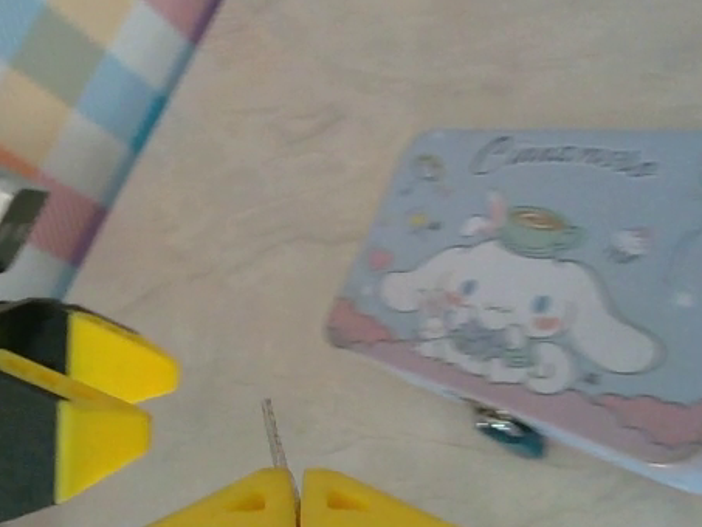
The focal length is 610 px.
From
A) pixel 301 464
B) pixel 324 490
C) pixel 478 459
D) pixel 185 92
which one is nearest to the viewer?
pixel 324 490

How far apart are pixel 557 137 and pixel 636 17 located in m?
0.16

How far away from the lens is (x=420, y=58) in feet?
1.61

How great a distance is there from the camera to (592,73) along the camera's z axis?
389 millimetres

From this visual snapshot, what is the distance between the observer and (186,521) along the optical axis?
73mm

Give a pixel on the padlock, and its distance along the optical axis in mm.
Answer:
(509,433), 286 mm

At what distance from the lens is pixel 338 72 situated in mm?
552

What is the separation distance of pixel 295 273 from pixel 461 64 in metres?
0.20

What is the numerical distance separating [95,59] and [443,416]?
652 mm

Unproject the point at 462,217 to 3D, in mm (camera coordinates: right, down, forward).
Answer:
(53, -22, 300)

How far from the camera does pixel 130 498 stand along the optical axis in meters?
0.47

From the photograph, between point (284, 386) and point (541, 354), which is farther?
point (284, 386)

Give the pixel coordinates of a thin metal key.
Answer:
(276, 436)

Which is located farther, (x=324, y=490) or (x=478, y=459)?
(x=478, y=459)

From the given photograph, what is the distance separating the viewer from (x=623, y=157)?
264mm

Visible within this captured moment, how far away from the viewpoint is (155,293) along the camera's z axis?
1.876 ft

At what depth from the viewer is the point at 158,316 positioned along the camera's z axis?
0.55 m

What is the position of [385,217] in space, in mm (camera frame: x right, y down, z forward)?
(18, -24, 330)

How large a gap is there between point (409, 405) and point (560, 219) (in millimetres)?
146
